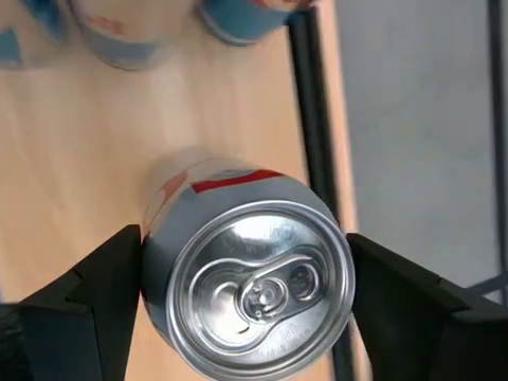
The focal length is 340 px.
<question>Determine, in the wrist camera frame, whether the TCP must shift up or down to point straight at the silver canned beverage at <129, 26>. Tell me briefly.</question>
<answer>I'd say up.</answer>
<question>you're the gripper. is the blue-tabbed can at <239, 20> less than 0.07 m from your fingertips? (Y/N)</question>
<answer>N</answer>
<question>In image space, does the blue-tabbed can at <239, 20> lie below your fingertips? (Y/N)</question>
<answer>N.</answer>
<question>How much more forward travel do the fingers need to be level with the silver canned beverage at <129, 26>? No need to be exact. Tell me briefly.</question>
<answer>Roughly 0.03 m ahead of the tips.</answer>
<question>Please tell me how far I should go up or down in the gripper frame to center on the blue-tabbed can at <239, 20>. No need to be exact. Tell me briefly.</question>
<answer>Move the gripper 0.07 m up.</answer>
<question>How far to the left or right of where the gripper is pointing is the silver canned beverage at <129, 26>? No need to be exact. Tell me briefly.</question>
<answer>About 0.04 m left, I think.</answer>
